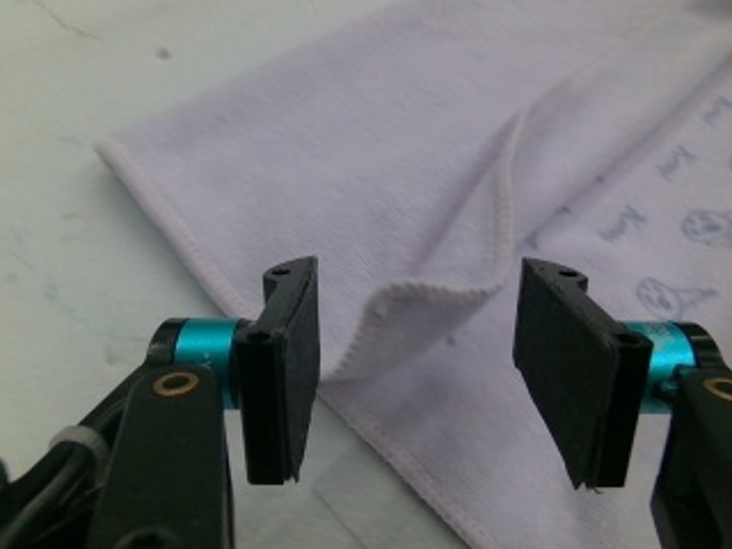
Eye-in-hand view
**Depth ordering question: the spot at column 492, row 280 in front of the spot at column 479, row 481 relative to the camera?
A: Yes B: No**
B

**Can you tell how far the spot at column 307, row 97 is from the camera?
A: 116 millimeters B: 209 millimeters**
B

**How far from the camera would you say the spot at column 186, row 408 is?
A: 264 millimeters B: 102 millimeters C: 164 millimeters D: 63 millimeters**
D

